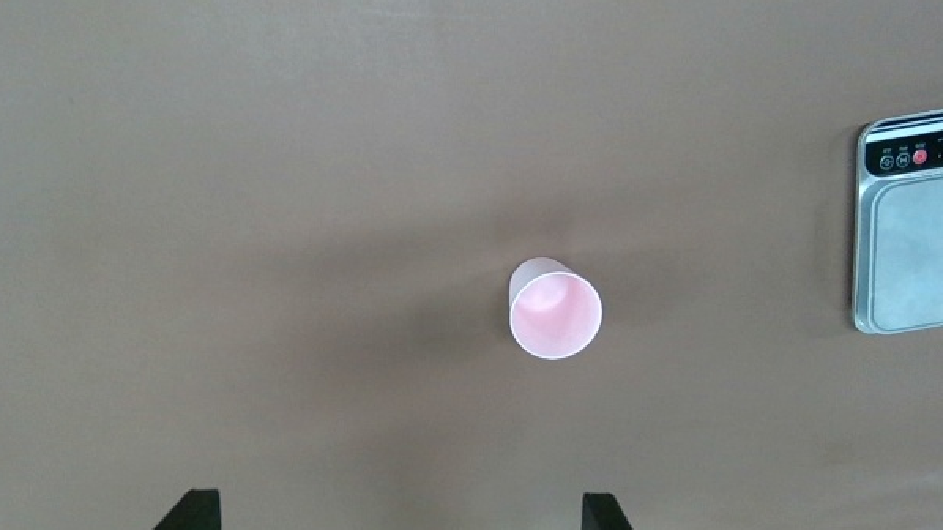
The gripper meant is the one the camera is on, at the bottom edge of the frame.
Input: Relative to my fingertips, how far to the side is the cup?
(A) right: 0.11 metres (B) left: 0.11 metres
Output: A
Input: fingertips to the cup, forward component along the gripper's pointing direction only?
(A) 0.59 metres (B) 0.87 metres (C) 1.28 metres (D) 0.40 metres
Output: D
